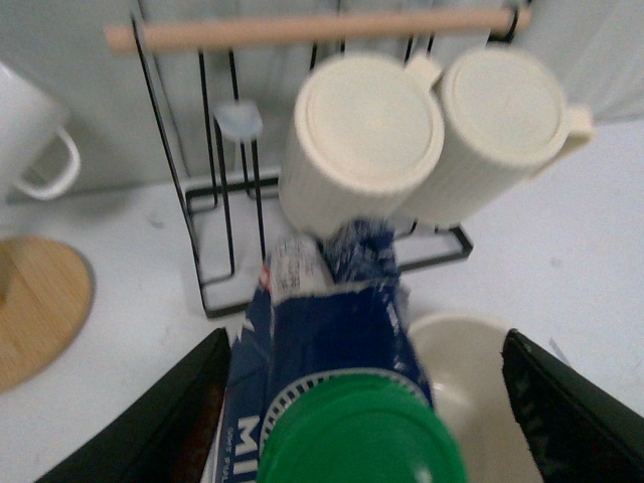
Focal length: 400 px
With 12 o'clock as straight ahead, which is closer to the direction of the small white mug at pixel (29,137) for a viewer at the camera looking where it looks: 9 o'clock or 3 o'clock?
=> 9 o'clock
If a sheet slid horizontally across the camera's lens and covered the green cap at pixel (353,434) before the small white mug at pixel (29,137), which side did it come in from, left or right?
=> right
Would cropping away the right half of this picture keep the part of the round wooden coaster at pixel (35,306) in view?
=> yes
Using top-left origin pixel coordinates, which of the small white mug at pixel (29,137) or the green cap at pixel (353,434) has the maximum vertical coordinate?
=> the green cap
